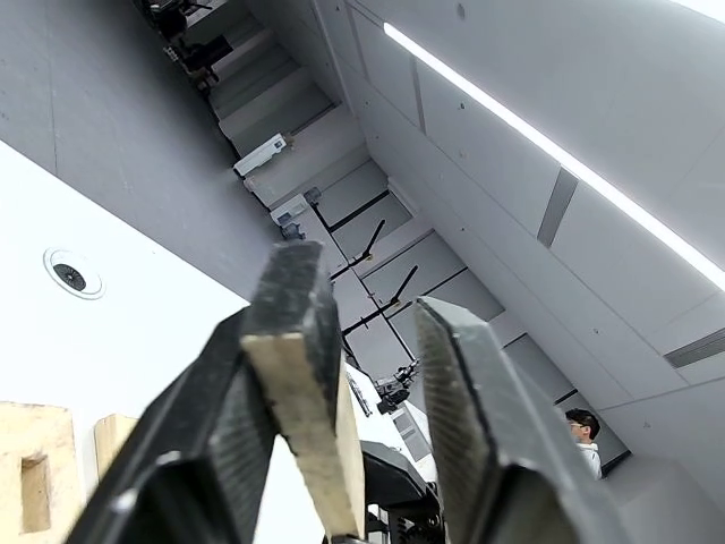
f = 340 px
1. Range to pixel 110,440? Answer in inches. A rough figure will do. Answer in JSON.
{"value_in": 9}
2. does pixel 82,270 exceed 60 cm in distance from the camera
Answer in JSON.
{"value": false}
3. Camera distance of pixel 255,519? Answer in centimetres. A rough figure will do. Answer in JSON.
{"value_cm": 6}
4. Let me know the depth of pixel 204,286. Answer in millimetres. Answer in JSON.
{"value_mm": 552}
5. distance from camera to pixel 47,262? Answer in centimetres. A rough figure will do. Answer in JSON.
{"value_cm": 29}
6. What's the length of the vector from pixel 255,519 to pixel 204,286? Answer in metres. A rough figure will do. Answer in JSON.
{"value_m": 0.54}
